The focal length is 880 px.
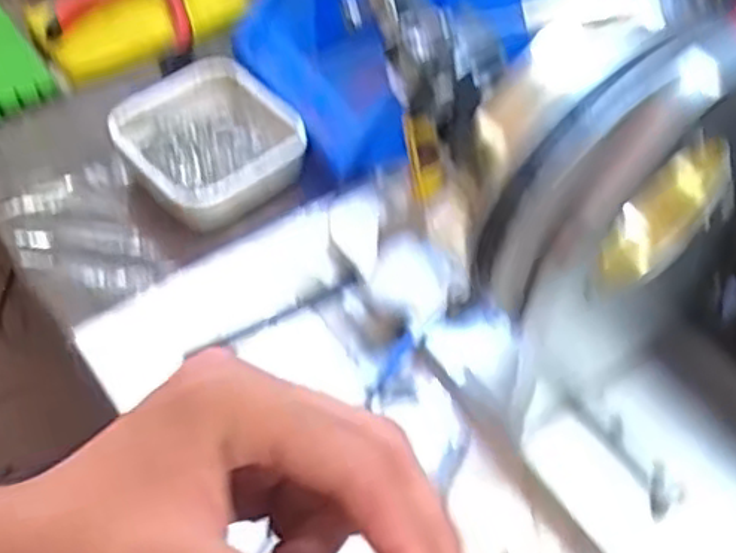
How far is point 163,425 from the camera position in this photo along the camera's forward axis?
217 millimetres

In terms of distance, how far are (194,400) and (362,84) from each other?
0.971ft

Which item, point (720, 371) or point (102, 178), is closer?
point (720, 371)

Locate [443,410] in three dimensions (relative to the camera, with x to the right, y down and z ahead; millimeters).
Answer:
(36, 62, 409)

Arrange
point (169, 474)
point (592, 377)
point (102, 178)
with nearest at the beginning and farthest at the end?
point (169, 474) → point (592, 377) → point (102, 178)

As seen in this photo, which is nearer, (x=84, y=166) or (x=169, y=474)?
(x=169, y=474)

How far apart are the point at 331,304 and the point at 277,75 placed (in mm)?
147

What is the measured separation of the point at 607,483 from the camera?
371 millimetres

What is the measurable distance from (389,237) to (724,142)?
190mm

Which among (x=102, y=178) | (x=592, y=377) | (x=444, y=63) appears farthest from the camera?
(x=102, y=178)

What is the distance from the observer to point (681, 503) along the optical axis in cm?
36.6

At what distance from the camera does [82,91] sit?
53.6 cm

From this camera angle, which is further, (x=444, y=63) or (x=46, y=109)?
(x=46, y=109)

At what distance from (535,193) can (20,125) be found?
1.238ft

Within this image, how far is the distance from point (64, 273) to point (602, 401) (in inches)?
10.90

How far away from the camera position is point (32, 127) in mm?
528

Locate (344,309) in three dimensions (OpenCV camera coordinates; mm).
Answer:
(-11, 16, 448)

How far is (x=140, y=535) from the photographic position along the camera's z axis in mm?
201

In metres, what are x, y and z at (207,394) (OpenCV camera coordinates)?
(-0.039, 0.029, 0.220)

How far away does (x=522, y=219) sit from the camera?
0.262 metres

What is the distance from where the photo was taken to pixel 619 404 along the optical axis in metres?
0.391

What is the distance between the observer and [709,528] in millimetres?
361

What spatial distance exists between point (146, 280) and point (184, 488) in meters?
0.261
